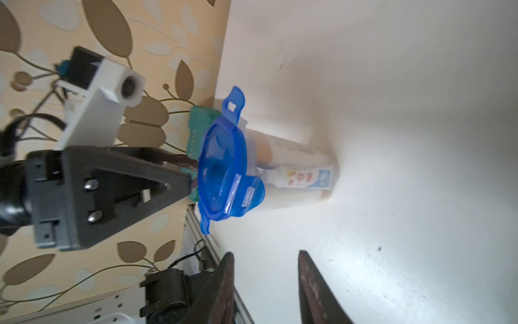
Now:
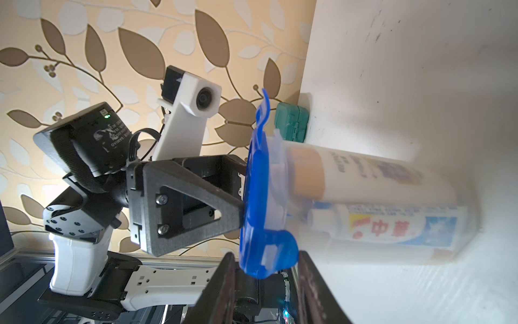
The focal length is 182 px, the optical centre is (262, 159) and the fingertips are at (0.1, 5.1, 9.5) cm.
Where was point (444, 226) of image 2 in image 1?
[326, 175]
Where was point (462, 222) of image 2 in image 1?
[332, 172]
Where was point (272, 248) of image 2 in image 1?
[251, 190]
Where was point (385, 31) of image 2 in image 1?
[285, 63]
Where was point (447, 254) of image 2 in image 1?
[327, 193]
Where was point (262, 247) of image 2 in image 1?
[245, 189]
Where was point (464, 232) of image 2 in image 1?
[333, 178]
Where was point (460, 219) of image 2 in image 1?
[331, 171]
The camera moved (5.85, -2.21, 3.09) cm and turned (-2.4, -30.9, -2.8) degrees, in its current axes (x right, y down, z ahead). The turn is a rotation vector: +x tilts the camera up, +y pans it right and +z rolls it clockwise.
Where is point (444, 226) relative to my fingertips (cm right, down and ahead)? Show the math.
Match in image 1: (326, 175)
Lens distortion: small
Without the rotation = (326, 175) rotated by (2.4, 30.9, 2.8) degrees = (479, 181)
Shift in y = 181 - 226 = -45 px
Pixels from centre = 181 - 159 = 22 px
Depth = (focal length * move down - pixels from centre * move ahead) / shift = (182 * (-2.21) - 22 * 3.09) / (-45) = (-402.22 - 67.98) / (-45) = -470.2 / (-45) = 10.4 cm
Right of the camera: about 10.4 cm
Down from the camera: about 3.6 cm
Offset = (right, down, depth) - fingertips = (10.4, 3.6, 10.4) - (0.1, 5.1, 9.5) = (10.3, -1.5, 0.9) cm
Is that point where the fingertips would close? no
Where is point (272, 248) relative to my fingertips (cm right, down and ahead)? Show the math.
Match in image 1: (251, 190)
Lens distortion: small
Without the rotation = (251, 190) rotated by (2.4, 30.9, 2.8) degrees = (355, 187)
Shift in x = 355 - 272 = 83 px
Pixels from centre = 355 - 262 = 93 px
Depth = (focal length * move right - pixels from centre * move ahead) / shift = (182 * 5.85 - 93 * 3.09) / 83 = (1064.7 - 287.37) / 83 = 777.33 / 83 = 9.4 cm
Right of the camera: about 0.5 cm
Down from the camera: about 4.3 cm
Offset = (right, down, depth) - fingertips = (0.5, 4.3, 9.4) - (0.1, 5.1, 9.5) = (0.4, -0.8, -0.1) cm
Is that point where the fingertips would close? yes
